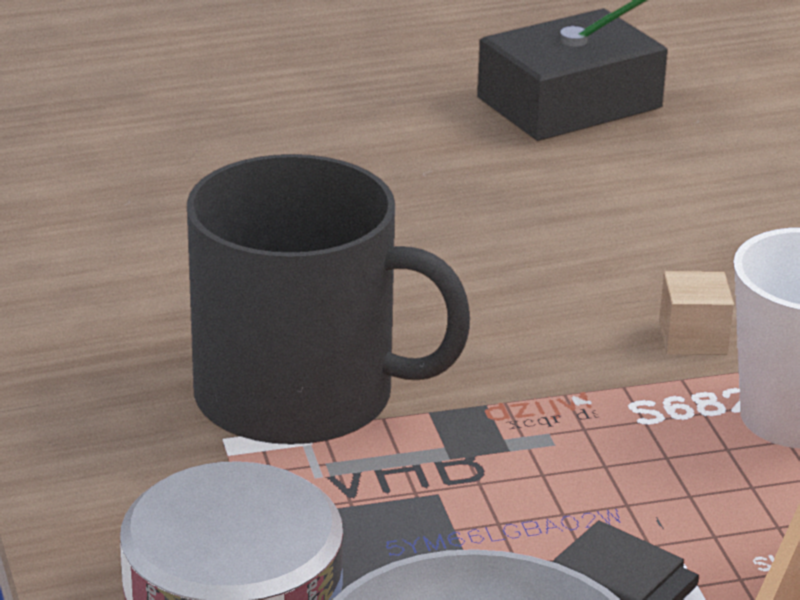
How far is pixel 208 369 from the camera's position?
92.1cm

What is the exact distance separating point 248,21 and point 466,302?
441 mm

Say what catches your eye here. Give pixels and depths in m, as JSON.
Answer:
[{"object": "cube", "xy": [696, 313], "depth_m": 0.979}]

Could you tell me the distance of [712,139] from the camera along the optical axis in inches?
46.28

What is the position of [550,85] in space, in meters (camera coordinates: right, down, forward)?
(0.081, -0.115, 1.148)

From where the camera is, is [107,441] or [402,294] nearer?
[107,441]

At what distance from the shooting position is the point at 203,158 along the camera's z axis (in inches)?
45.06

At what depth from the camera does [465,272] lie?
1050mm

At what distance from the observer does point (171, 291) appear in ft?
3.377

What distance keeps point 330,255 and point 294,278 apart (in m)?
0.018

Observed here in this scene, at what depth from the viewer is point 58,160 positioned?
3.738 ft

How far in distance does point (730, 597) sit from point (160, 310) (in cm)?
31.9

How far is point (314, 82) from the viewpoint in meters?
1.225

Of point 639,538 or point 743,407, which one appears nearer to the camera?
point 639,538

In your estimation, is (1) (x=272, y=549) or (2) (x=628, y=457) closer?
(1) (x=272, y=549)

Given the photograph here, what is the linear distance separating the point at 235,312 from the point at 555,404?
0.156 meters

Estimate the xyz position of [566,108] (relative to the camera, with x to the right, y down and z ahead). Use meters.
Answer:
(0.090, -0.104, 1.162)

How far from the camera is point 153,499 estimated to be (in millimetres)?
829
